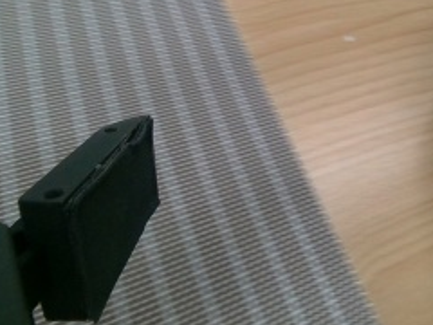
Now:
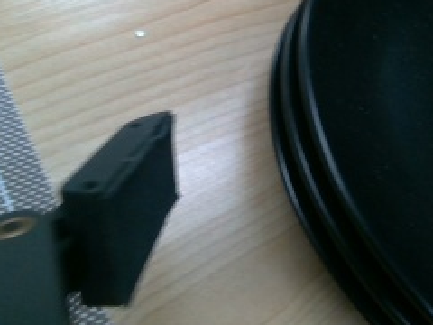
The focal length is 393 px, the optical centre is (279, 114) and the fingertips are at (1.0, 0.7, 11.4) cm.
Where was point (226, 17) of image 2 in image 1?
[415, 31]
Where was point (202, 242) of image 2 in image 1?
[416, 221]
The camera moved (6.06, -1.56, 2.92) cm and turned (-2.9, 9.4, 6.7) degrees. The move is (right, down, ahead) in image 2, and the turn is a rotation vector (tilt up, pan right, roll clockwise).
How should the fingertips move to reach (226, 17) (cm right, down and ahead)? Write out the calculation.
Match in image 1: (415, 31)
Lens distortion: small
Corrected for the turn = (415, 31) rotated by (2.9, -9.4, -6.7) degrees = (336, 2)
Shift in x = 336 − 226 = 110 px
Pixels from centre = 336 − 279 = 57 px
Depth = (focal length × move right − pixels from centre × move ahead) / shift = (393 × 6.06 − 57 × 2.92) / 110 = (2381.58 − 166.44) / 110 = 2215.14 / 110 = 20.1 cm
Right of the camera = (x − centre x) × depth / focal length = (226 − 279) × 20.1 / 393 = -2.7 cm
Down from the camera = (y − centre y) × depth / focal length = (17 − 114) × 20.1 / 393 = -5.0 cm
Offset = (right, down, depth) − fingertips = (-2.7, -5.0, 20.1) − (1.0, 0.7, 11.4) = (-3.7, -5.7, 8.7) cm
Between the fingers? no
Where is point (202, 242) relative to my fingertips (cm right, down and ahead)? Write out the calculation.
Match in image 1: (416, 221)
Lens distortion: small
Corrected for the turn = (416, 221) rotated by (2.9, -9.4, -6.7) degrees = (356, 184)
Shift in x = 356 − 202 = 154 px
Pixels from centre = 356 − 279 = 77 px
Depth = (focal length × move right − pixels from centre × move ahead) / shift = (393 × 6.06 − 77 × 2.92) / 154 = (2381.58 − 224.84) / 154 = 2156.74 / 154 = 14.0 cm
Right of the camera = (x − centre x) × depth / focal length = (202 − 279) × 14.0 / 393 = -2.7 cm
Down from the camera = (y − centre y) × depth / focal length = (242 − 114) × 14.0 / 393 = 4.6 cm
Offset = (right, down, depth) − fingertips = (-2.7, 4.6, 14.0) − (1.0, 0.7, 11.4) = (-3.7, 3.9, 2.6) cm
Between the fingers? no
